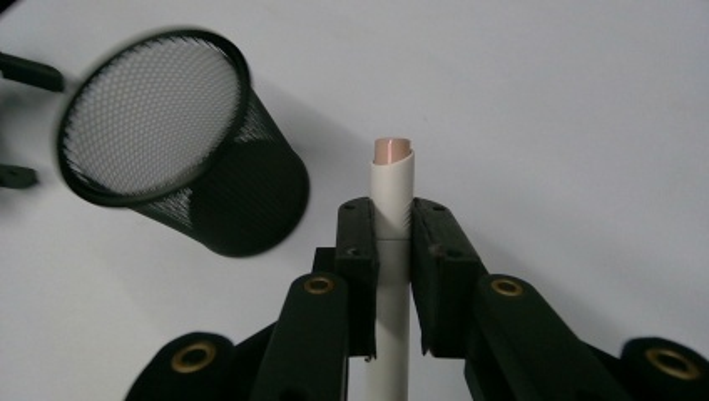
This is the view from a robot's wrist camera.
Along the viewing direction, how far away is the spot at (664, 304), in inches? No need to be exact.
7 inches
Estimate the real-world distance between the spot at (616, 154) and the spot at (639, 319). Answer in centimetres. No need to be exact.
9 centimetres
